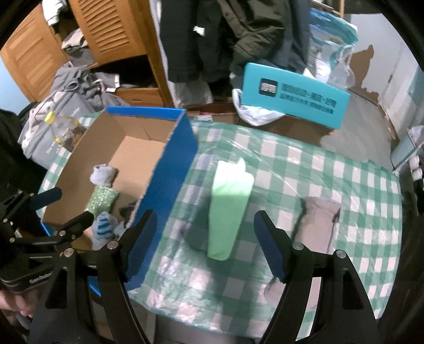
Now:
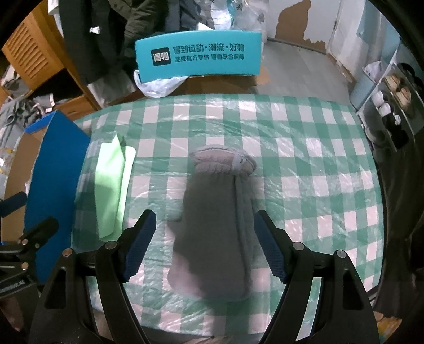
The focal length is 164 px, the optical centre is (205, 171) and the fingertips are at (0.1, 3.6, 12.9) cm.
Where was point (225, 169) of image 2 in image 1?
[331, 217]
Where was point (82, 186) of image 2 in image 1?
[188, 197]
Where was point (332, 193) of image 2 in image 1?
[373, 242]
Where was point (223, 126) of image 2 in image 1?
[322, 178]
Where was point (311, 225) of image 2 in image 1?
[357, 263]
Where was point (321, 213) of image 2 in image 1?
[364, 256]
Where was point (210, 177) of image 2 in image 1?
[321, 221]
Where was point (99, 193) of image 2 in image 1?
[216, 211]
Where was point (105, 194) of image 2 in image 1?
[226, 213]
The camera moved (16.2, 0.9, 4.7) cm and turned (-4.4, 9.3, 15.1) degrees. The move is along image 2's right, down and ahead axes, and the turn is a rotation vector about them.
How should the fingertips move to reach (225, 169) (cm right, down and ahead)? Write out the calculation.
Match in image 1: (331, 217)
Lens distortion: too large to triangulate
Depth by eye ≈ 19.8 cm
Right of the camera = (x - centre x) · depth / focal length = (225 - 205) · 19.8 / 164 = 2.4 cm
Down from the camera = (y - centre y) · depth / focal length = (169 - 171) · 19.8 / 164 = -0.2 cm
From the fingertips = (right, down, depth) - fingertips = (2.4, -0.2, 19.8) - (0.1, 3.6, 12.9) = (2.3, -3.8, 6.9) cm
Would the fingertips close on that exact spot? no
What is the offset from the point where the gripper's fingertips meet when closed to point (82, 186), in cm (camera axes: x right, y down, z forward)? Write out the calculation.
Match in image 1: (188, 197)
Lens distortion: too large to triangulate
Depth by eye ≈ 24.0 cm
Right of the camera ≈ -22.8 cm
Down from the camera ≈ 2.8 cm
From the fingertips = (right, down, depth) - fingertips = (-22.8, 2.8, 24.0) - (0.1, 3.6, 12.9) = (-22.9, -0.8, 11.1) cm
Would the fingertips close on that exact spot? no
